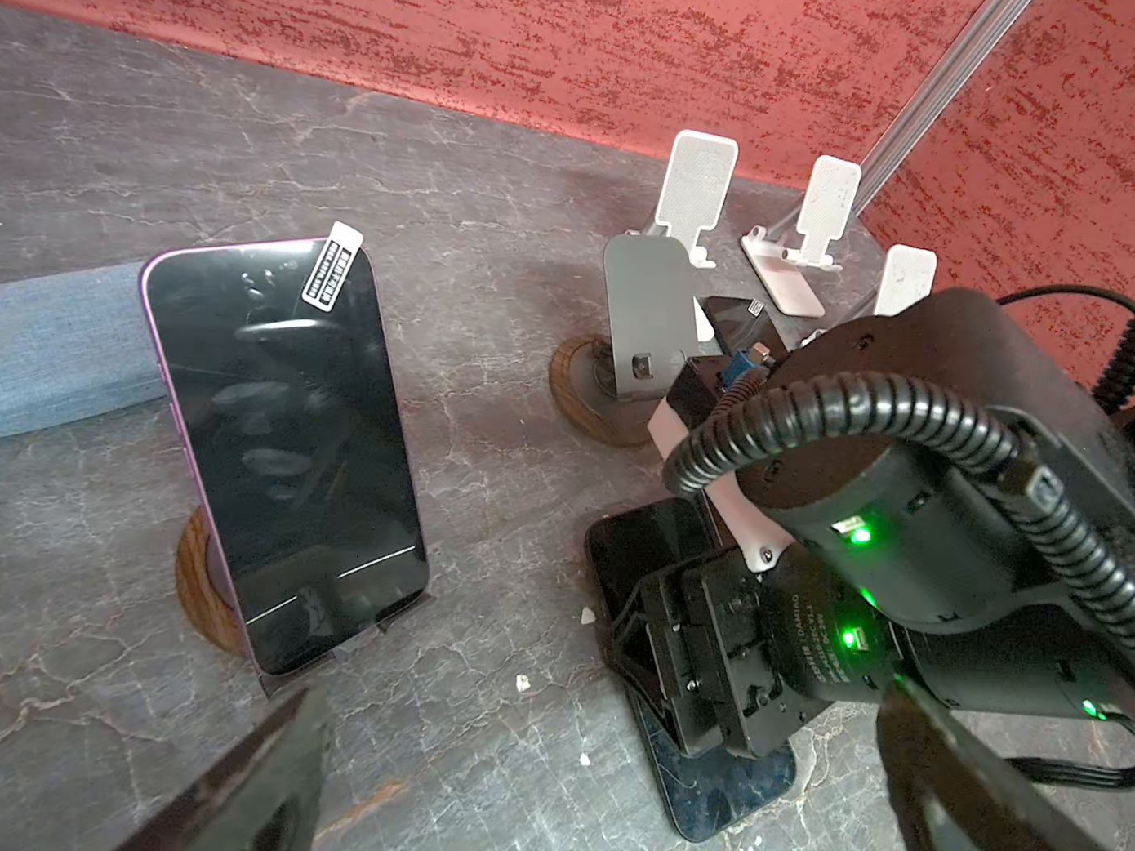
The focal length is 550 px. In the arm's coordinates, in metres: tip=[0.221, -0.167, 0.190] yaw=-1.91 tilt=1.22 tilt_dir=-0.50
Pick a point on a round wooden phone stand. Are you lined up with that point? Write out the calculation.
Round wooden phone stand: pixel (205, 604)
Going straight down, the gripper lands at: (422, 835)
Offset right in the picture ≈ -0.104 m
Offset up in the picture ≈ 0.070 m
Picture right, in the arm's axes = (cos(yaw), sin(yaw)) = (cos(-1.91), sin(-1.91)) = (-0.333, -0.943)
Picture up, in the arm's axes = (-sin(yaw), cos(yaw)) = (0.943, -0.333)
Move = offset right × picture right + offset up × picture up = -0.104 × (-0.333, -0.943) + 0.070 × (0.943, -0.333) = (0.101, 0.075) m
Goal = tip + move = (0.221, -0.167) + (0.101, 0.075) = (0.322, -0.092) m
Length of the move = √(0.101² + 0.075²) = 0.126 m
Lined up (within 0.02 m)? 0.126 ≥ 0.02, so no
